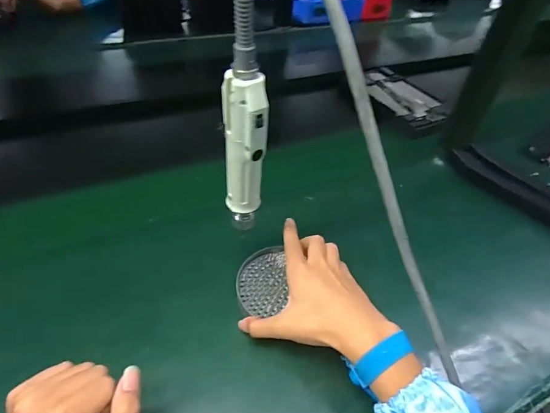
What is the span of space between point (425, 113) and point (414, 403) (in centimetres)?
61.4

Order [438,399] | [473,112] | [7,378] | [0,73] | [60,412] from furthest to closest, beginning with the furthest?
[0,73] > [473,112] > [7,378] > [438,399] > [60,412]

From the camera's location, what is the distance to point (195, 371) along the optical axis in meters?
0.367

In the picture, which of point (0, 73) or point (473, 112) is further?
point (0, 73)

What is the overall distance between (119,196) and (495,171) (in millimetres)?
673

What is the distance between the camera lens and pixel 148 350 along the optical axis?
1.214 ft

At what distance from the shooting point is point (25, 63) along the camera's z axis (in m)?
1.214

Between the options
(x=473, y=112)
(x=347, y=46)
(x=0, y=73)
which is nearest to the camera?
(x=347, y=46)

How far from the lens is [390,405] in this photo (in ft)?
0.962

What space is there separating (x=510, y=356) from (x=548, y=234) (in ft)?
0.783

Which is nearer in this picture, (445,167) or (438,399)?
(438,399)

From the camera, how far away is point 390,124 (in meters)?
0.730

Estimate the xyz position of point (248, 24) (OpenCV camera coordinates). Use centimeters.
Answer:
(-1.8, -12.4, 24.9)

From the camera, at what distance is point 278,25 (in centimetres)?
112.5

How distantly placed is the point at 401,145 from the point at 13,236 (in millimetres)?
665

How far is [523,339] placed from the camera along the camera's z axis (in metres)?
0.415

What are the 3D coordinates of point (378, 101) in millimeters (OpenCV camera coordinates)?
(223, -225, 787)

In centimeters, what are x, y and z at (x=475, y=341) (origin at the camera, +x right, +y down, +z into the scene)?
(22.9, 15.4, 41.3)

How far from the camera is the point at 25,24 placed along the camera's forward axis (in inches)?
42.82

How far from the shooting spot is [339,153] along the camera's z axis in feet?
2.106

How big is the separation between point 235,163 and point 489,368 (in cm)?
34.6

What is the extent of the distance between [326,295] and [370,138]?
0.575 ft

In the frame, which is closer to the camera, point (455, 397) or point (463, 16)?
point (455, 397)
